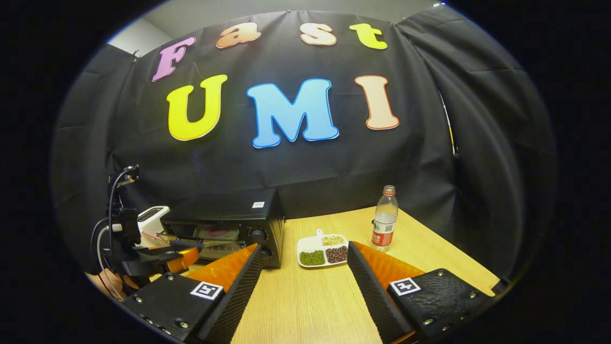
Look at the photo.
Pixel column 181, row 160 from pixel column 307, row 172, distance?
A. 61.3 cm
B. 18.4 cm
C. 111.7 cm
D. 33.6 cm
A
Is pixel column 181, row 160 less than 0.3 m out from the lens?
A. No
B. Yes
A
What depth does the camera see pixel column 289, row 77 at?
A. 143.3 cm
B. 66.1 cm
B
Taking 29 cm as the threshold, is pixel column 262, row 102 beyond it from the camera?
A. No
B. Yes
B
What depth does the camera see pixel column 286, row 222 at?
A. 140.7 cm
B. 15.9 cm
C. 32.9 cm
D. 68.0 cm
D
